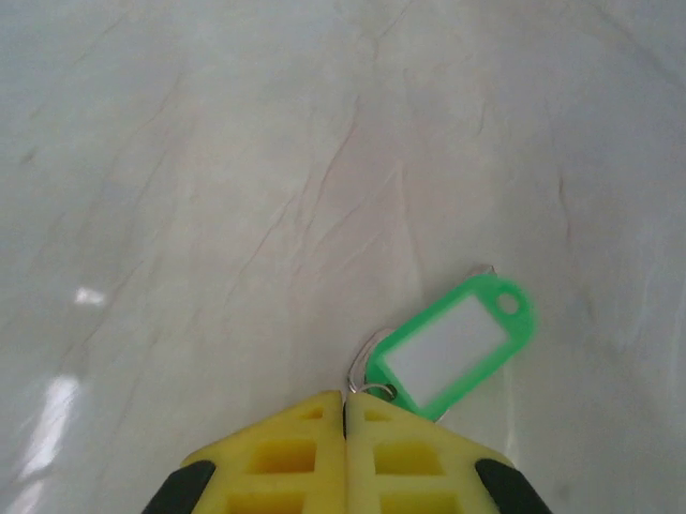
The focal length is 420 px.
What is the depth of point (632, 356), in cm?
11.6
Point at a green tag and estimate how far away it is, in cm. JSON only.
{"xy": [434, 359], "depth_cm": 10.6}
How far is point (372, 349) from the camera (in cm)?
10.6
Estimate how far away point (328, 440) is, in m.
0.070
